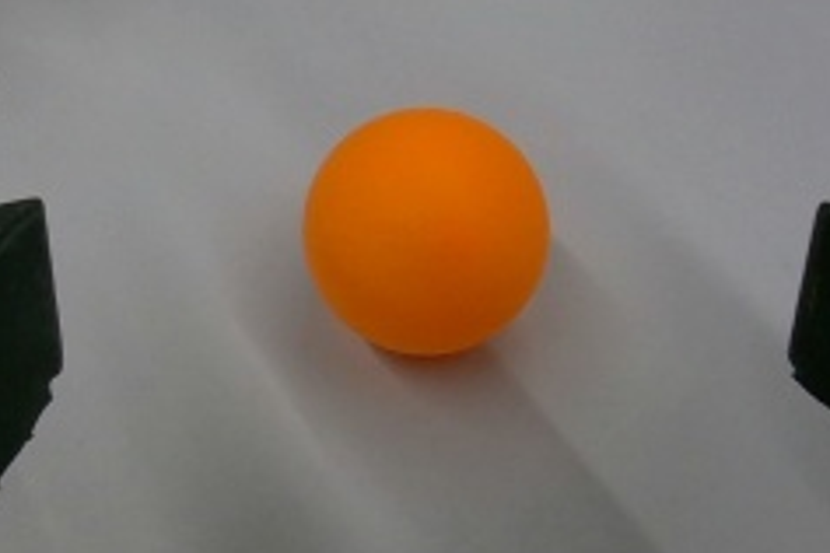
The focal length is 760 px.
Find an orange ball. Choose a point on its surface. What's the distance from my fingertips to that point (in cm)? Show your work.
Where the fingertips would meet: at (419, 221), depth ≈ 11.2 cm
Orange ball: at (425, 211), depth ≈ 11.0 cm
Forward = object depth - fingertip depth = 11.0 - 11.2 = -0.2 cm
Right of the fingertips ≈ 0.1 cm
Down from the fingertips ≈ -0.2 cm
Distance = √(forward² + right² + down²) = √((-0.2)² + 0.1² + (-0.2)²) = 0.3 cm
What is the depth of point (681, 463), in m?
0.126
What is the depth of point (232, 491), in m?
0.123
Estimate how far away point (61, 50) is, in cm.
17.7
